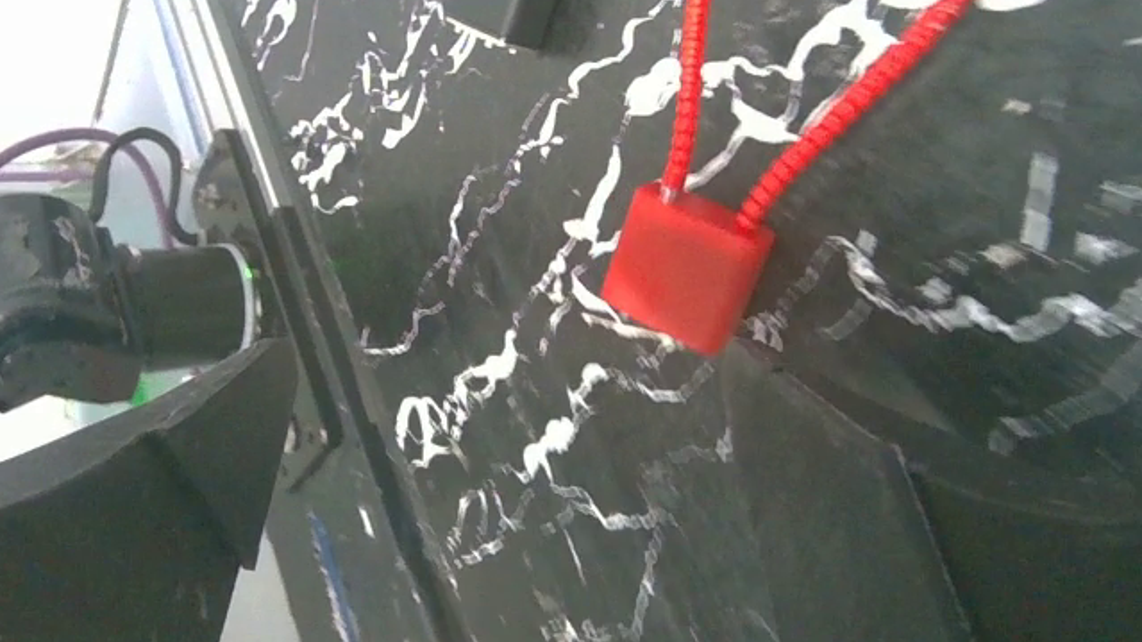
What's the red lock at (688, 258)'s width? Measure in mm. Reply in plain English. Roughly 33 mm.
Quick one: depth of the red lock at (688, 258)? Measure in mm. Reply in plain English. Maybe 181 mm.
